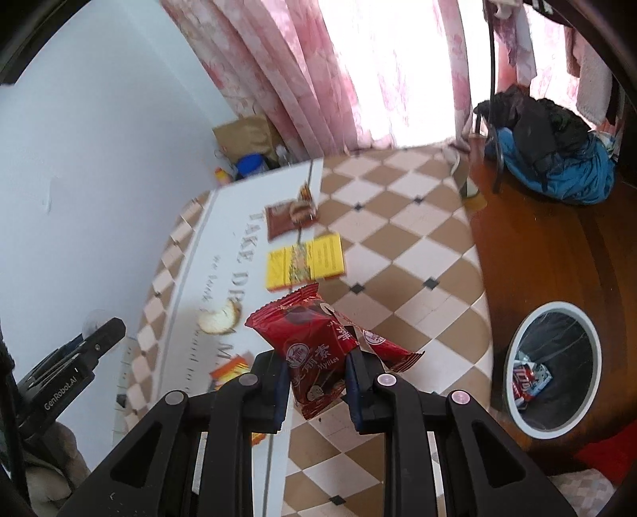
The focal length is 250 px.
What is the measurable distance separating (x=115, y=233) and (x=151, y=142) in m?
0.378

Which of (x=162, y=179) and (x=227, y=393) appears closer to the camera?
(x=227, y=393)

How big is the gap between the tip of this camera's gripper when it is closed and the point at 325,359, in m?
0.035

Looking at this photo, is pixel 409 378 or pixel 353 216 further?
pixel 353 216

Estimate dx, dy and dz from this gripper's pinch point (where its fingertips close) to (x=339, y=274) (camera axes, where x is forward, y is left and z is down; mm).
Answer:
(147, -26, -31)

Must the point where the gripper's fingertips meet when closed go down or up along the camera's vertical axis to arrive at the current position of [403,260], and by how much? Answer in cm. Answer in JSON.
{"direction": "up", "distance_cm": 4.6}

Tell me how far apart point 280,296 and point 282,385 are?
221mm

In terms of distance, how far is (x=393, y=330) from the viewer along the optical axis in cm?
23.1

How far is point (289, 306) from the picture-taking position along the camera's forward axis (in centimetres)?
10.4

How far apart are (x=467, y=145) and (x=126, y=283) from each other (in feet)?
4.624

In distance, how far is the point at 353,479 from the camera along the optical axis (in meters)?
0.171

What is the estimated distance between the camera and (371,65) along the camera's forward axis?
60.7 cm

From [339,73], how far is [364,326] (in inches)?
33.86

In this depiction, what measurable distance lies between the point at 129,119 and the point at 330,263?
91.7 centimetres

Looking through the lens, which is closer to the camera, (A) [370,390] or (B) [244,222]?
(A) [370,390]

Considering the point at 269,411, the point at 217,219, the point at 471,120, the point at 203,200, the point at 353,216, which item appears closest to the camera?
the point at 269,411

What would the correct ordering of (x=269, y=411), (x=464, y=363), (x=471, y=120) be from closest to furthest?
1. (x=269, y=411)
2. (x=464, y=363)
3. (x=471, y=120)

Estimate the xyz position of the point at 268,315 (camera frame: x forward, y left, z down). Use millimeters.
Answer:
(99, 20, 19)

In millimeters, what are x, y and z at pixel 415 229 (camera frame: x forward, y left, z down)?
(273, -118, -47)

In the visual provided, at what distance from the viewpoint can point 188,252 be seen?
420 mm

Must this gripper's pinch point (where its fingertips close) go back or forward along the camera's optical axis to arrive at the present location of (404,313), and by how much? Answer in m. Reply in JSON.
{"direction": "forward", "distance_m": 0.105}

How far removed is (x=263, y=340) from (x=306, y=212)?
17.6 centimetres

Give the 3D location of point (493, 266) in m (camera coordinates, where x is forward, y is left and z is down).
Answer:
(0.601, -0.538, -0.009)

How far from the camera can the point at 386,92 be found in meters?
0.666

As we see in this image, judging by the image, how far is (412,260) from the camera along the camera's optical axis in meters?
0.257

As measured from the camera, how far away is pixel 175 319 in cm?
35.4

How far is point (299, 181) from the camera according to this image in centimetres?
39.3
